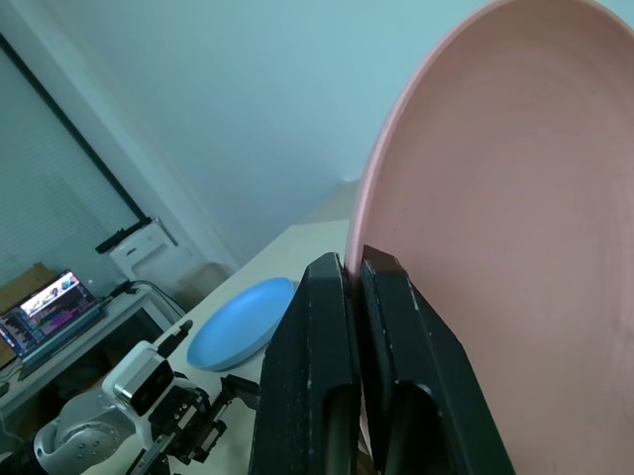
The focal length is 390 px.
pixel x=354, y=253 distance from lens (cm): 8
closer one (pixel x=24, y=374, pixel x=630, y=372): pixel x=630, y=372
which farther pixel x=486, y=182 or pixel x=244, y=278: pixel x=244, y=278
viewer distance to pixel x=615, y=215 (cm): 16
